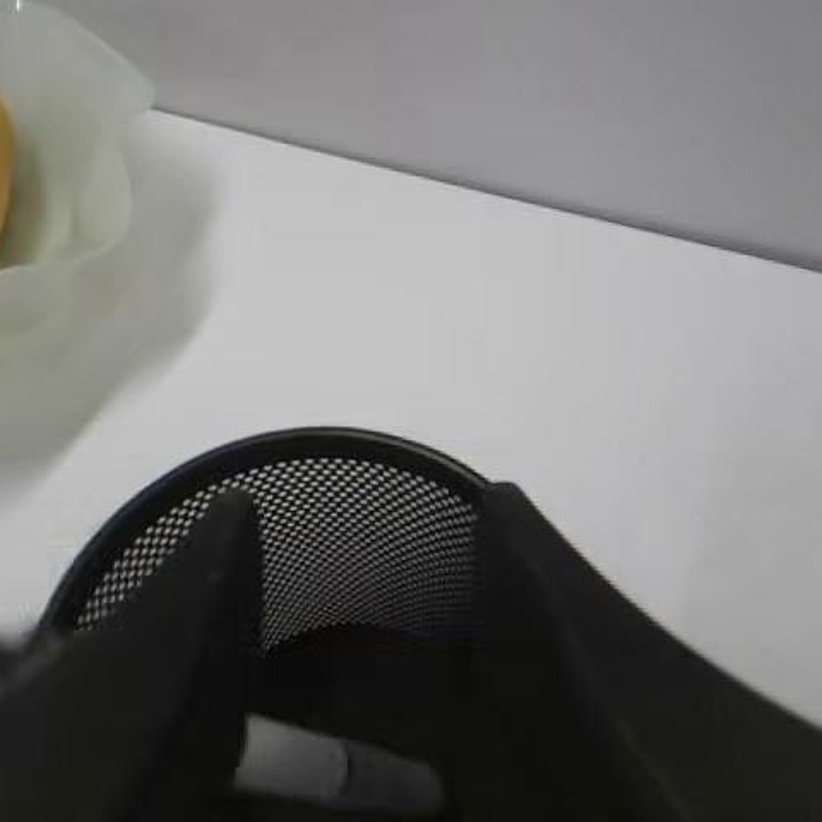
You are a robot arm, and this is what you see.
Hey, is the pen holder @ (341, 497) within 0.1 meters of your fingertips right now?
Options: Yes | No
Yes
